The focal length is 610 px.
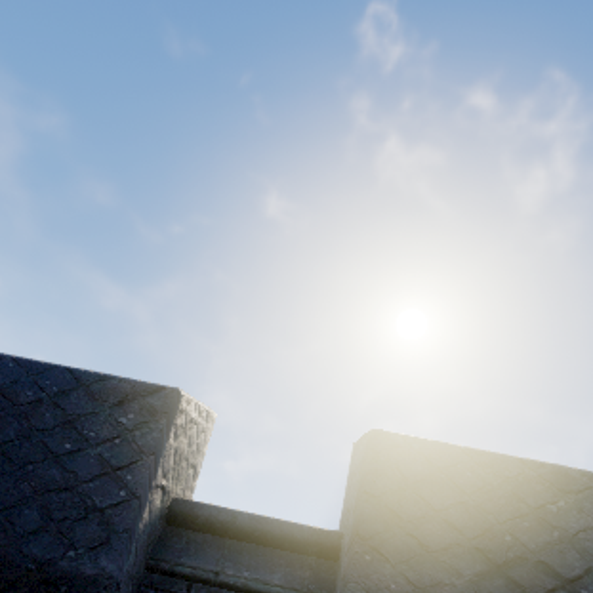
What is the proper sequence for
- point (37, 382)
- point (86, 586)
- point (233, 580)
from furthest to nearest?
point (37, 382)
point (233, 580)
point (86, 586)

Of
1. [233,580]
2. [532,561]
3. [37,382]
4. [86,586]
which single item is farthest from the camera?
[37,382]

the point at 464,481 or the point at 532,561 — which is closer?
the point at 532,561

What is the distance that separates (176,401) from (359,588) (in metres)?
1.51

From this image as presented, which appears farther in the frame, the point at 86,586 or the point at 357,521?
the point at 357,521

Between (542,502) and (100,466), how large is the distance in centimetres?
249

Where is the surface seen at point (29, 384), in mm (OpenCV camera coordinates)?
(-1623, 557, 3603)

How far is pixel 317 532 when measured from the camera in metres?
3.63

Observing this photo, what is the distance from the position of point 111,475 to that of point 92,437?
276 millimetres

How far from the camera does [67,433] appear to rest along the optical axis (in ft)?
11.2

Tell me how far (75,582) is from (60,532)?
10.9 inches

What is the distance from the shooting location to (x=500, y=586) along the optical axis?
2984 mm

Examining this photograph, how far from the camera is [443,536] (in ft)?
10.3

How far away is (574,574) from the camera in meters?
3.04

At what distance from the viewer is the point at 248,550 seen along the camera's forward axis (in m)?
3.56

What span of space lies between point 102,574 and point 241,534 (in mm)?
973

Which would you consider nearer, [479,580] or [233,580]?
[479,580]

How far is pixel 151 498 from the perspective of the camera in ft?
10.7

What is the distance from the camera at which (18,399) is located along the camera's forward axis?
3.53 meters

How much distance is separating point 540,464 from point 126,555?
238 cm

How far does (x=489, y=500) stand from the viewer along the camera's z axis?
329cm

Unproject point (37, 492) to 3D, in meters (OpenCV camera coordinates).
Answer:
(-1.43, 1.09, 3.16)

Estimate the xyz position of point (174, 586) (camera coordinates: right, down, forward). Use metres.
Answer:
(-0.73, 1.73, 3.35)
